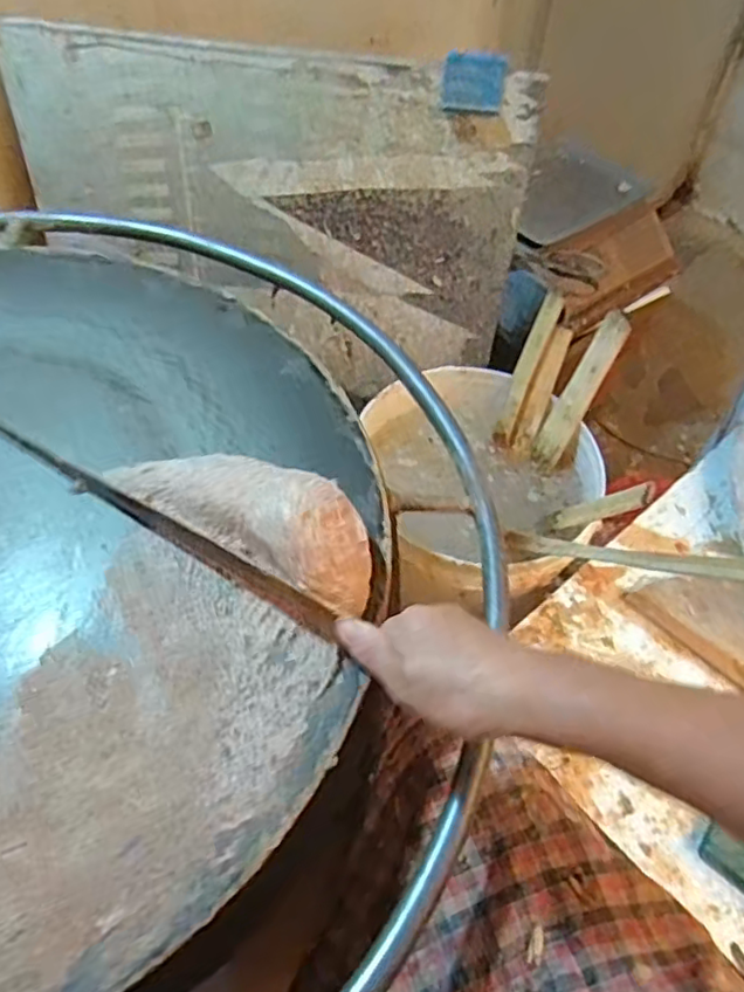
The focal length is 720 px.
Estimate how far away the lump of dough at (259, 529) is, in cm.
49.0
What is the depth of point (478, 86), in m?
0.779
